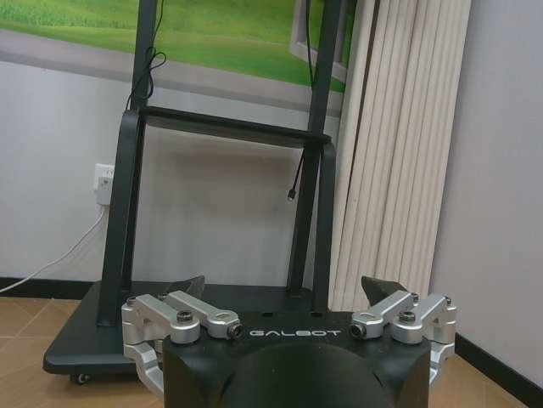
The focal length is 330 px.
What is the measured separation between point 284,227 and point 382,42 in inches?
25.90

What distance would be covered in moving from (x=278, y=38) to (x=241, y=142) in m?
0.354

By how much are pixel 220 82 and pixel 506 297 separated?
3.389 feet

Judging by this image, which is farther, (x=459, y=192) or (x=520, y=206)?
(x=459, y=192)

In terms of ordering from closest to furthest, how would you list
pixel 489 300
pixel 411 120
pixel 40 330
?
pixel 40 330
pixel 489 300
pixel 411 120

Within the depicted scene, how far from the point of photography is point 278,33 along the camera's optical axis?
3.485 feet

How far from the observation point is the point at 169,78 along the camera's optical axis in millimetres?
1016

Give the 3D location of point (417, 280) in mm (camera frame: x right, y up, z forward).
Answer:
(503, -247, 1116)

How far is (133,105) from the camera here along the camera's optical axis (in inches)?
34.31

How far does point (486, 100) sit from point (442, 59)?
0.610 feet

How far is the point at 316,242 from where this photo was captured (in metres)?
0.894

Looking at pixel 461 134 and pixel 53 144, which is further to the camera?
pixel 461 134

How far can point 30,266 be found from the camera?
1.004 m

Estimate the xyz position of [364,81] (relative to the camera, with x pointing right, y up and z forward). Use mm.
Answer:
(300, 391, 1029)

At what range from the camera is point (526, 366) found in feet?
2.714

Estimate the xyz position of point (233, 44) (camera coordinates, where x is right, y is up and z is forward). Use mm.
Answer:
(-108, 510, 1039)

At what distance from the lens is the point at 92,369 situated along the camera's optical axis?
0.620 m

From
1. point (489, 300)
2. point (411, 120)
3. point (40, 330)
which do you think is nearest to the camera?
point (40, 330)

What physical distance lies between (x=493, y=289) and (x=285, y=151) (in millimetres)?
737

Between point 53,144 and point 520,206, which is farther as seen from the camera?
point 53,144

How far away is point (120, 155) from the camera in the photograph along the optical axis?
761 mm

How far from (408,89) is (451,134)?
0.238m

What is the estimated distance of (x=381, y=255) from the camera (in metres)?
1.083
